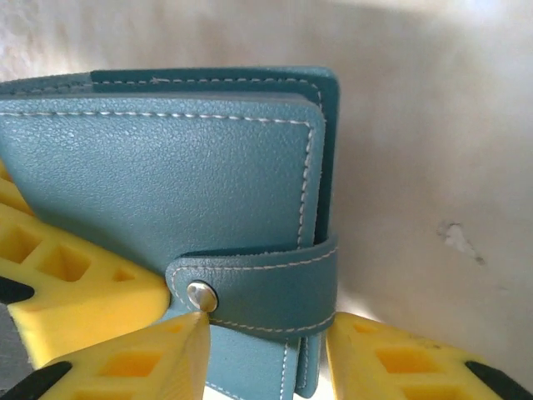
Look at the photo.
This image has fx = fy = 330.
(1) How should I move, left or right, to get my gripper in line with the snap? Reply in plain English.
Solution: Left.
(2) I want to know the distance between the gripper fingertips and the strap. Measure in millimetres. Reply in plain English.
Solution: roughly 20 mm
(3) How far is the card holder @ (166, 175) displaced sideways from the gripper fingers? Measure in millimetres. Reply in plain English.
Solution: Looks like 24 mm left.
